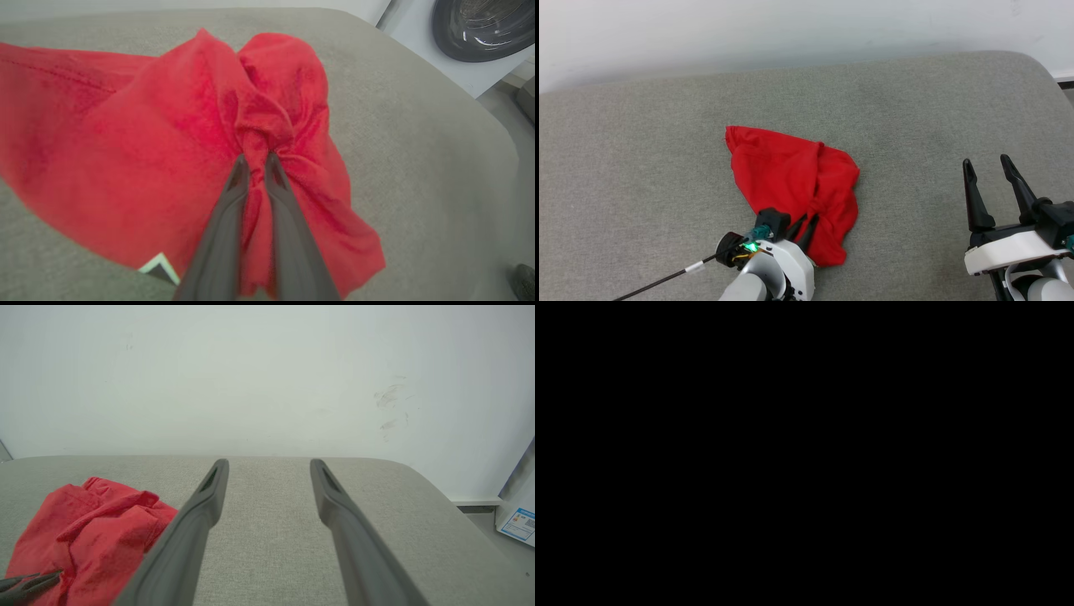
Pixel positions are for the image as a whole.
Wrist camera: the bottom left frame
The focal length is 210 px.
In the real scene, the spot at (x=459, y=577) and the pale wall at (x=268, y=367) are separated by 56.1cm, point to point.
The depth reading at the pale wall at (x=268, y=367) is 56.4cm.
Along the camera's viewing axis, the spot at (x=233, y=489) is 36.3cm out.
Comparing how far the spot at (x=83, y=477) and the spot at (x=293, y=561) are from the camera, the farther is the spot at (x=83, y=477).
